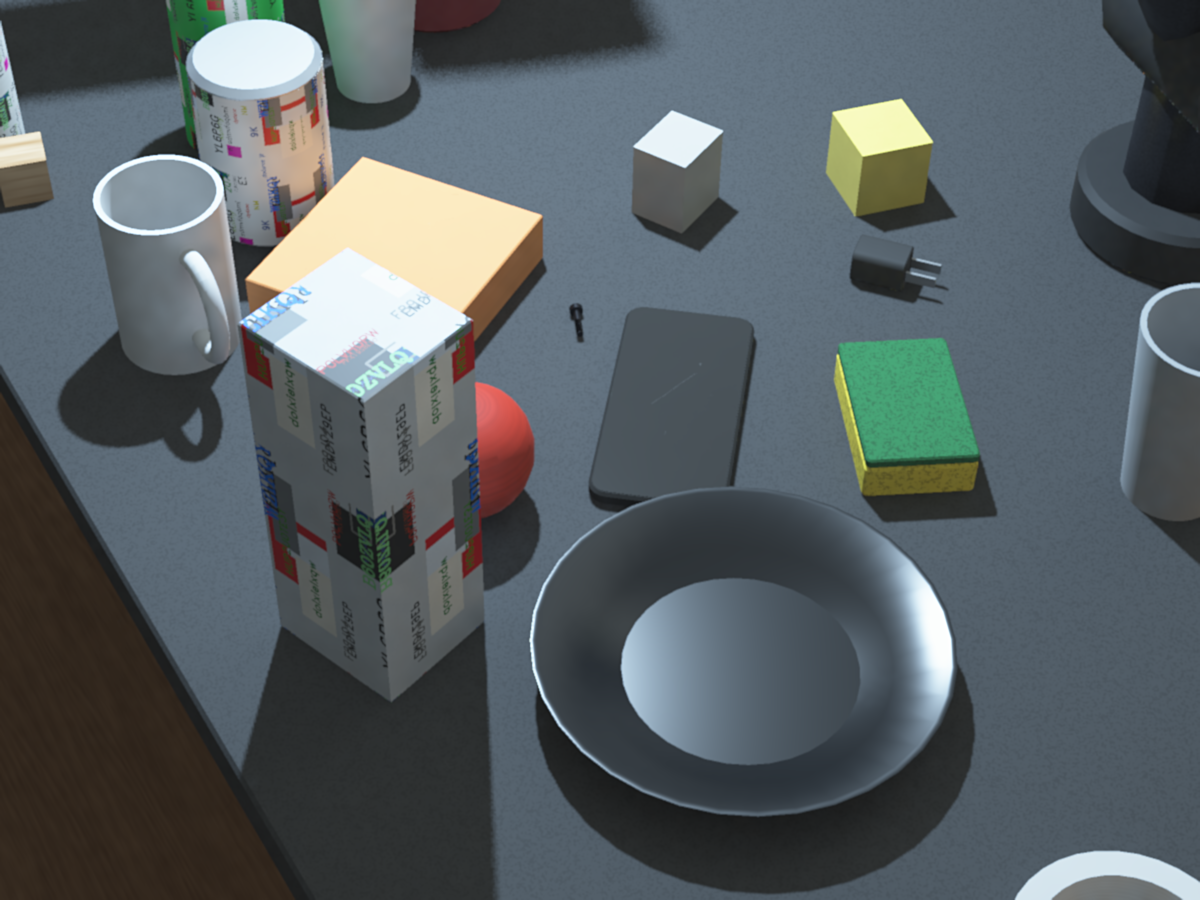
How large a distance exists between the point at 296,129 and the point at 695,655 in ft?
1.250

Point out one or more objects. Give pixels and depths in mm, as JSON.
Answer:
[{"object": "phone", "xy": [672, 406], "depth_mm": 1108}, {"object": "sponge", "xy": [905, 417], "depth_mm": 1078}]

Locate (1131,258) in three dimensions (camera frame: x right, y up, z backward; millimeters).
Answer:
(301, 108, -1192)

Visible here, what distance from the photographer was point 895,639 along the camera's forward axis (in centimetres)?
99.3

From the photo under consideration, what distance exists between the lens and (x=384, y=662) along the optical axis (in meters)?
0.957

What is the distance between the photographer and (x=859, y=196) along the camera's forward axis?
4.023ft

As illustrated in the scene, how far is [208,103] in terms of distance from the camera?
1.142m

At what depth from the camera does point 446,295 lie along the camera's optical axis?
3.720 feet

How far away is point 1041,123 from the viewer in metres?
1.304

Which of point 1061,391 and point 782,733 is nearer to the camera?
point 782,733

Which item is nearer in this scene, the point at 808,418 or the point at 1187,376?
the point at 1187,376

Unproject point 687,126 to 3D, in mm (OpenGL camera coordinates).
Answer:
(51, 187, -1217)

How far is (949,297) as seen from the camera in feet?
3.892

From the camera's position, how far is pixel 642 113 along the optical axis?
4.284 feet

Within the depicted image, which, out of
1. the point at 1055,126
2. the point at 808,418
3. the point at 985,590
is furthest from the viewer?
the point at 1055,126

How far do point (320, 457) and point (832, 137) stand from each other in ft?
1.558

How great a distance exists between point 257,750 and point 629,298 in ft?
1.180

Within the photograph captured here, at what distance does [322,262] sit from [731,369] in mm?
231
